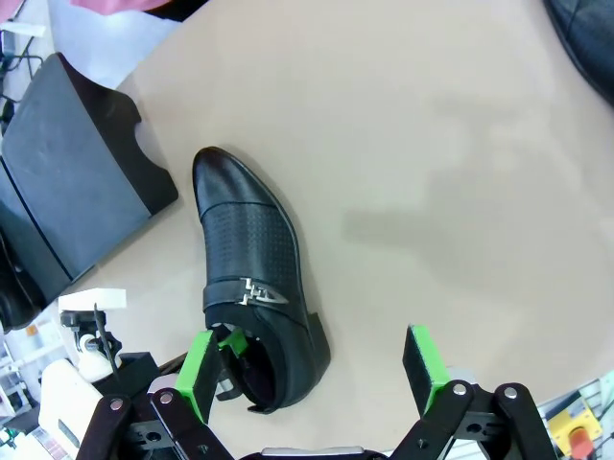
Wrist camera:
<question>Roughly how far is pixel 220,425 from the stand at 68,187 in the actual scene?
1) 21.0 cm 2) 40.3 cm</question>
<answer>2) 40.3 cm</answer>
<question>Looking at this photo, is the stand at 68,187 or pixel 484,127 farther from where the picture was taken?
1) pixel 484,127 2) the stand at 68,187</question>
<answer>2) the stand at 68,187</answer>
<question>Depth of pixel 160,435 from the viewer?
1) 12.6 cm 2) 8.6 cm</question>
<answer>2) 8.6 cm</answer>
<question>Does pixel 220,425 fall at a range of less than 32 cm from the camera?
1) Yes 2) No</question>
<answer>2) No</answer>
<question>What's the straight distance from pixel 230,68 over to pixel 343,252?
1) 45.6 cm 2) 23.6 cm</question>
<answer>2) 23.6 cm</answer>
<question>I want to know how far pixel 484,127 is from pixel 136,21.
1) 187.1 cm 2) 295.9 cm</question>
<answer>1) 187.1 cm</answer>
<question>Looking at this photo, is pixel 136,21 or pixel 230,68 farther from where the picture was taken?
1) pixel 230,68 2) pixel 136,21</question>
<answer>2) pixel 136,21</answer>
